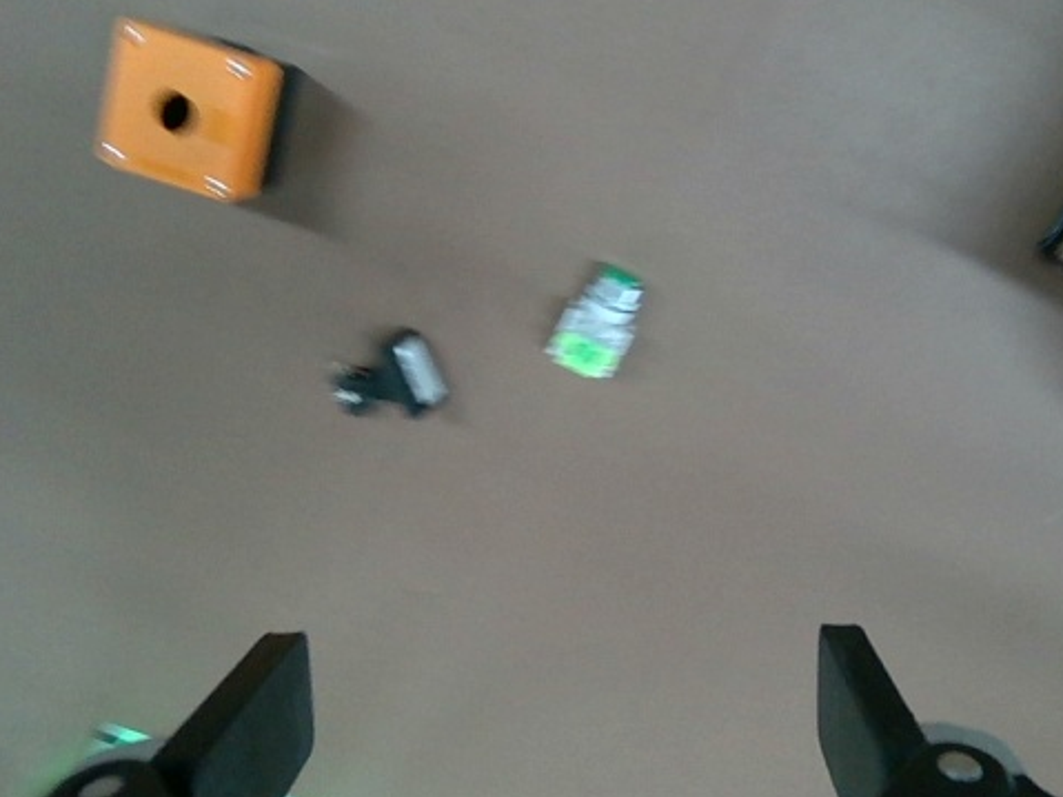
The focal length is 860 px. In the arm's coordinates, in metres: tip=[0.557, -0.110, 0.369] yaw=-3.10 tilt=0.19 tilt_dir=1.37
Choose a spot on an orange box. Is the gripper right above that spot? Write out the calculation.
Orange box: pixel (189, 103)
Spot straight below the gripper: (633, 260)
Error right in the picture ≈ -0.236 m
Error up in the picture ≈ 0.100 m
Picture right, in the arm's axes = (cos(yaw), sin(yaw)) = (cos(-3.10), sin(-3.10)) = (-0.999, -0.042)
Picture up, in the arm's axes = (-sin(yaw), cos(yaw)) = (0.042, -0.999)
Move = error right · picture right + error up · picture up = -0.236 · (-0.999, -0.042) + 0.100 · (0.042, -0.999) = (0.240, -0.090) m
Target = tip + move = (0.557, -0.110) + (0.240, -0.090) = (0.797, -0.200) m
Distance to move = √(0.240² + (-0.090)²) = 0.256 m
Lined up (within 0.02 m)? 0.256 ≥ 0.02, so no
